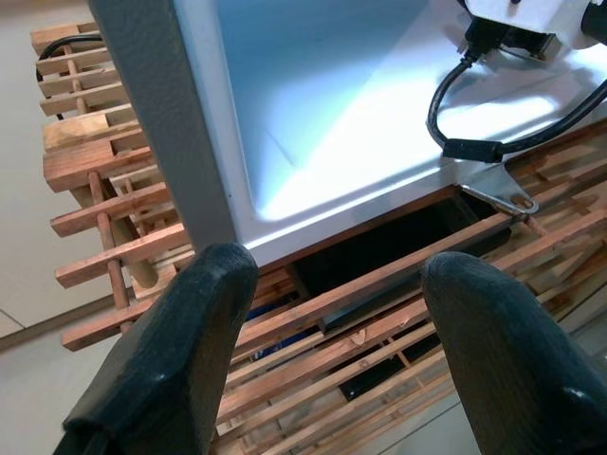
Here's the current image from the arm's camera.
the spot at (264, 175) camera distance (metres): 0.227
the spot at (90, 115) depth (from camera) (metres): 0.323
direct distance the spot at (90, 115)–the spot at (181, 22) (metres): 0.254
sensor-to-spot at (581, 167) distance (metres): 0.282
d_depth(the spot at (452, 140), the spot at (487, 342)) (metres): 0.165
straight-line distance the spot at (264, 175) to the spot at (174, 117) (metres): 0.094
